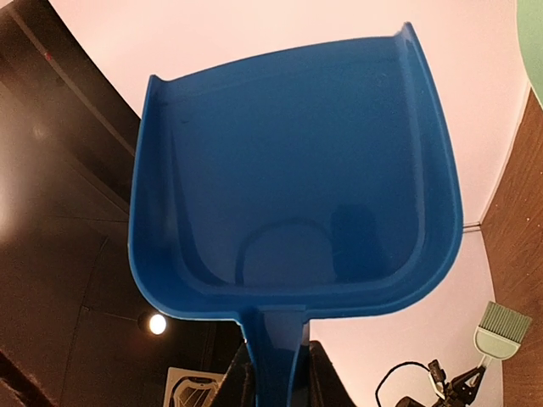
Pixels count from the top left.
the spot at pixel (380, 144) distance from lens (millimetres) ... 101
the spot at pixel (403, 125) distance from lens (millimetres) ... 99
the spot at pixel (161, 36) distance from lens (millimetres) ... 492
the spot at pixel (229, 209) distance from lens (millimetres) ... 111
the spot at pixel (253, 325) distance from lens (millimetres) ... 80
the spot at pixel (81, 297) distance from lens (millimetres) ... 1902
